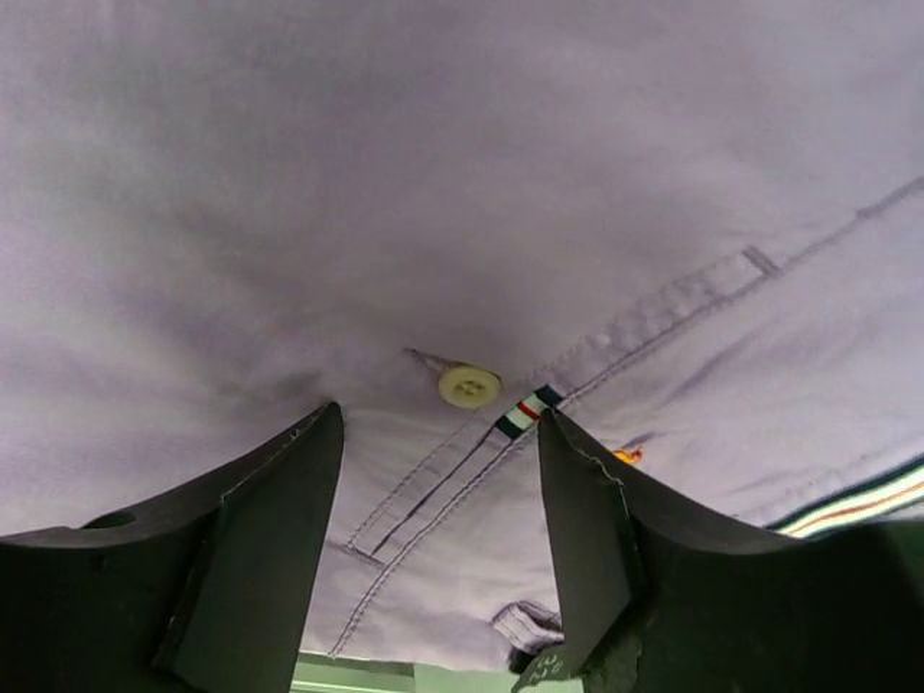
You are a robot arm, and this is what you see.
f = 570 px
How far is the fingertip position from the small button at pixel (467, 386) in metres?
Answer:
About 0.018 meters from the small button at pixel (467, 386).
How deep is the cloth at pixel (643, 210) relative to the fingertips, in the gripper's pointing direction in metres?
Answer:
Something like 0.014 meters.
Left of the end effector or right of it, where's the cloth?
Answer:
Right, that's it.
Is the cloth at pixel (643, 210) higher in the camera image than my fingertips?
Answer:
Yes.
